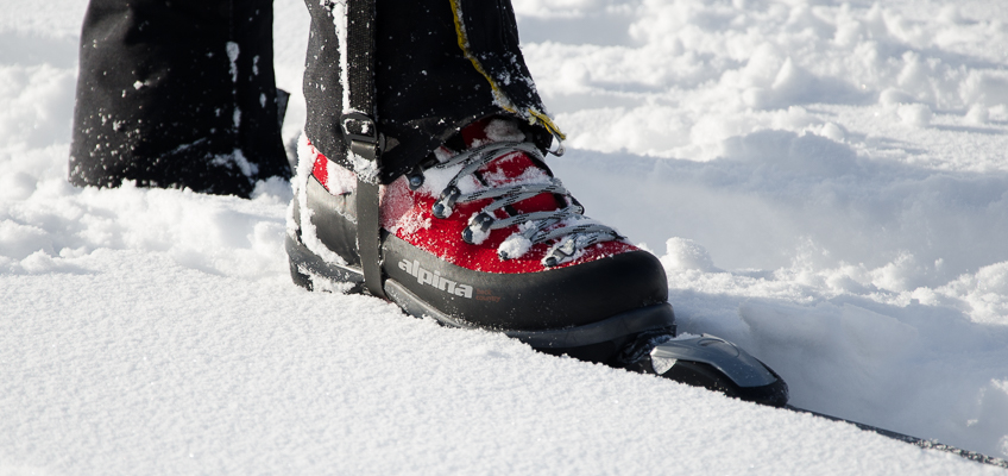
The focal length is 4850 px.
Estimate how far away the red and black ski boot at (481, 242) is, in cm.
367.7
